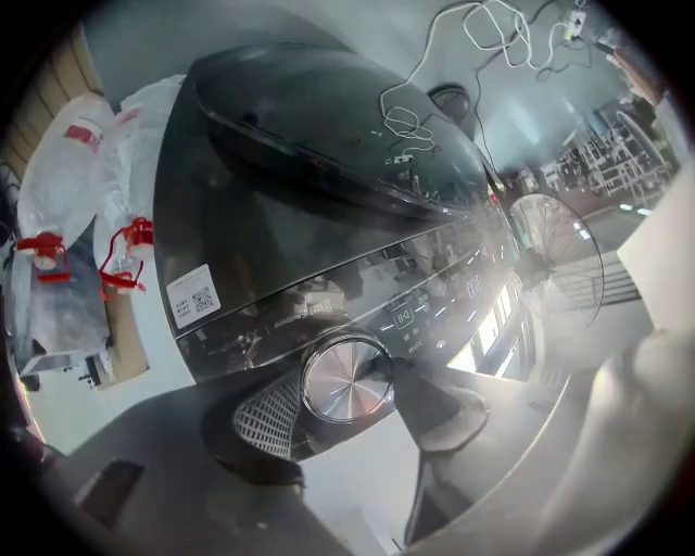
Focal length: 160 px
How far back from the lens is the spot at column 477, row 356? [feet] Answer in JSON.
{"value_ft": 5.6}
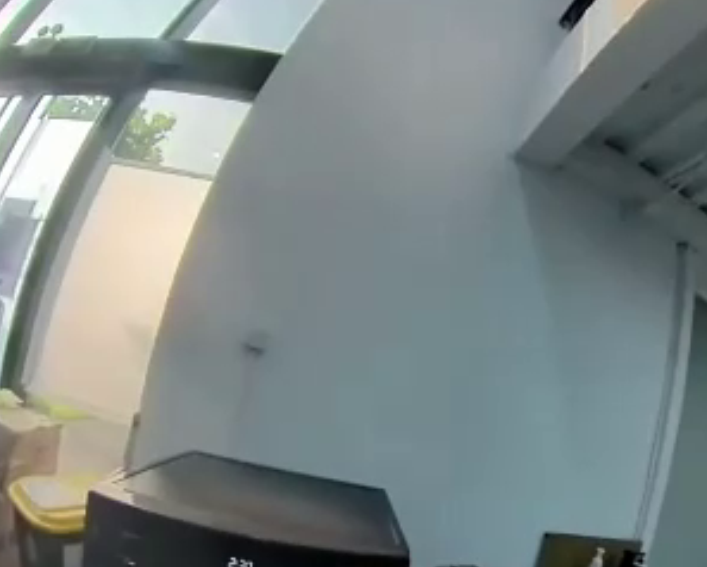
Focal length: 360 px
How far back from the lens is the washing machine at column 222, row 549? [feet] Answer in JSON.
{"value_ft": 1.6}
